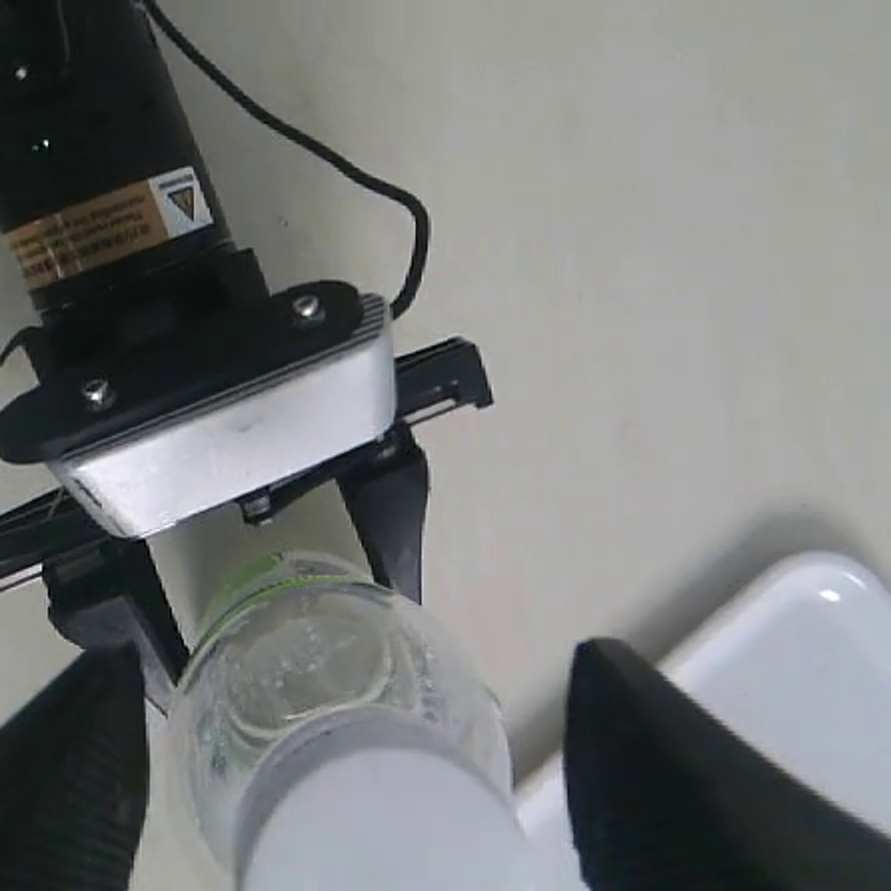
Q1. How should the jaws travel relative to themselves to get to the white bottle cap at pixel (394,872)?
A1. 0.4 centimeters right; 2.3 centimeters down; 0.1 centimeters back

